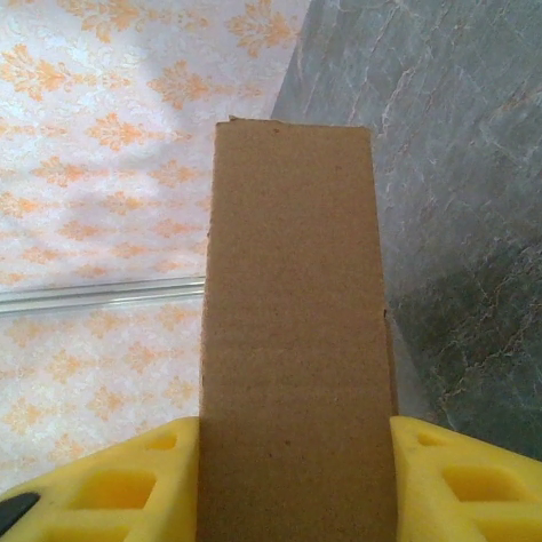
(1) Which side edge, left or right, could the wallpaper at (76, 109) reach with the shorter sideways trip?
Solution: left
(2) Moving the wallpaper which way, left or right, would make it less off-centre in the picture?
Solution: right
